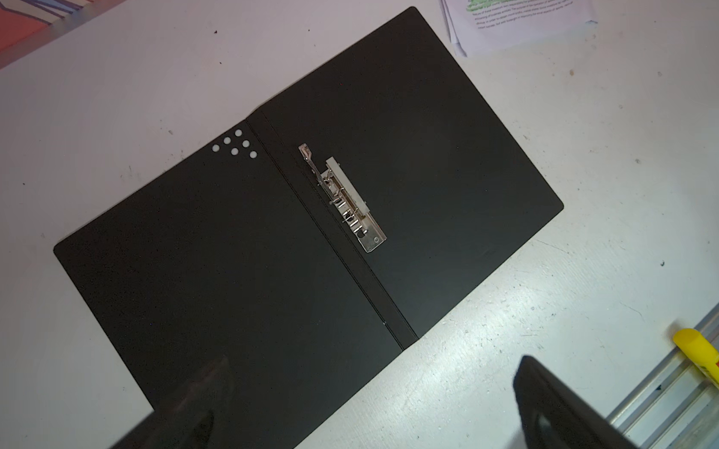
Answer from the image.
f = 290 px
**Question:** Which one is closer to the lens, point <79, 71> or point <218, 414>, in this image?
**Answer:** point <218, 414>

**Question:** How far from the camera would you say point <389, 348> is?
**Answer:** 12.6in

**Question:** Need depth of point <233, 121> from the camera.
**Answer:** 13.3in

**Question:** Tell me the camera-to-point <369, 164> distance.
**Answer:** 13.3in

